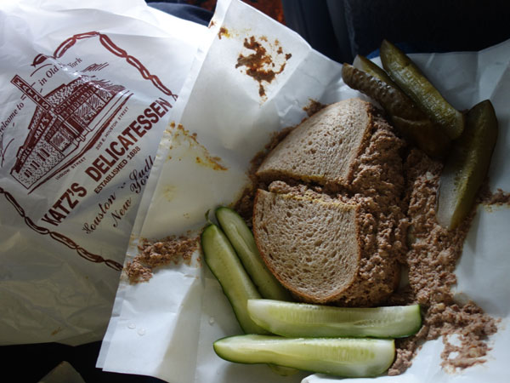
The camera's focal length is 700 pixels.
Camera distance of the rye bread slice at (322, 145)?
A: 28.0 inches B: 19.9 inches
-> B
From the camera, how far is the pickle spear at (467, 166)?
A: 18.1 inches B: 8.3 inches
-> A
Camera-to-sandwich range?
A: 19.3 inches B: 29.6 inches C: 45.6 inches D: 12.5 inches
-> A
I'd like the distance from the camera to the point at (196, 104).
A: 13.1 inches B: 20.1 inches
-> B
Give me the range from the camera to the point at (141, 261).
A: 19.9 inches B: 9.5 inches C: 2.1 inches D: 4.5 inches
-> A
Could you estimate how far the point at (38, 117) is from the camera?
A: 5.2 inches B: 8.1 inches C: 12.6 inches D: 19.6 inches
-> D
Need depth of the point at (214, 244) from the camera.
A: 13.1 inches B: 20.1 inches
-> B
